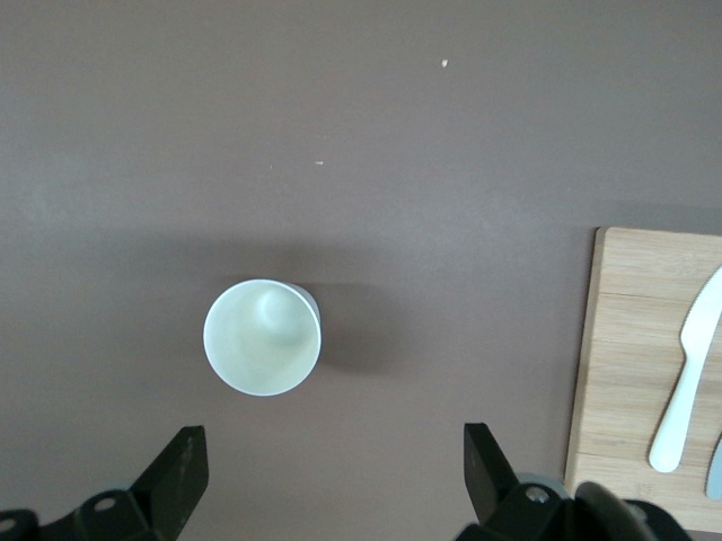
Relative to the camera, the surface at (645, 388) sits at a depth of 0.34 m.
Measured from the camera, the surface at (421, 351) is 0.36 m away.
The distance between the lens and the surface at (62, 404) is 0.37 m.
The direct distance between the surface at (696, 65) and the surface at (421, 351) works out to 0.31 m.
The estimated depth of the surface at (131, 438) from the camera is 0.37 m.
